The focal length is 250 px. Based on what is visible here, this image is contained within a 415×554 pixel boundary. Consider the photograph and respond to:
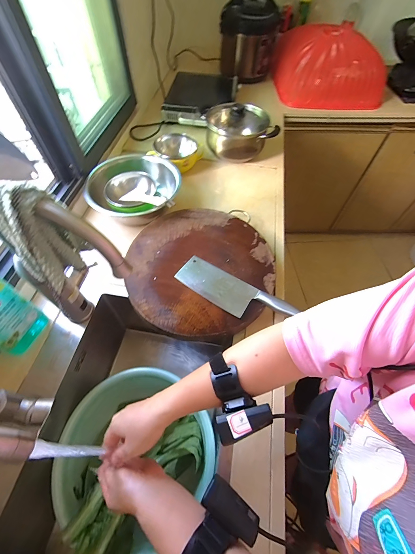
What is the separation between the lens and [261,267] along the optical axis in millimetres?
611

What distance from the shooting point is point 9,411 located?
41.0 centimetres

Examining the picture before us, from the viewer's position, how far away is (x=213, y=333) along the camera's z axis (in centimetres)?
52.2

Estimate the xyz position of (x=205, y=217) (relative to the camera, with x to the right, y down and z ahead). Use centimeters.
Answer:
(-0.6, -16.7, 69.7)

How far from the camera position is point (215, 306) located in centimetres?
54.8

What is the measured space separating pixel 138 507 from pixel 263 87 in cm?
148.3

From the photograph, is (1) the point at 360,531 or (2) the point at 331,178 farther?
(2) the point at 331,178

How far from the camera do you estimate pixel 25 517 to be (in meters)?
0.603

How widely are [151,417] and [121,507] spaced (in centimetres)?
12.9

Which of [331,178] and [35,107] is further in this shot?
[331,178]

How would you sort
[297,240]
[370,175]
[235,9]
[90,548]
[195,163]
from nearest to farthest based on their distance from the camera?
1. [90,548]
2. [195,163]
3. [235,9]
4. [370,175]
5. [297,240]

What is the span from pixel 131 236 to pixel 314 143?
3.462 feet

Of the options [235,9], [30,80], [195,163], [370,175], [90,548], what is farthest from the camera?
[370,175]

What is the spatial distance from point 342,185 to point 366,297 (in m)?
1.509

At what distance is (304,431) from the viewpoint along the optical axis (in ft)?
1.442

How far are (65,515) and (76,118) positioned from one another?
1.157 m

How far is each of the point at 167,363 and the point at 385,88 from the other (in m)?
1.506

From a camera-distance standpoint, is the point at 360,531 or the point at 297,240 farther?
the point at 297,240

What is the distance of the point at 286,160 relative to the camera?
54.51 inches

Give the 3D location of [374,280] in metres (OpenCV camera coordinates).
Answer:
(1.067, 0.021, 1.598)

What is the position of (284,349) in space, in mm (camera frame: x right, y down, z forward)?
(95, 90, 309)

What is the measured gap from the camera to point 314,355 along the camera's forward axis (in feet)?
0.947

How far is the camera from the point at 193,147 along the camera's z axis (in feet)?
2.730
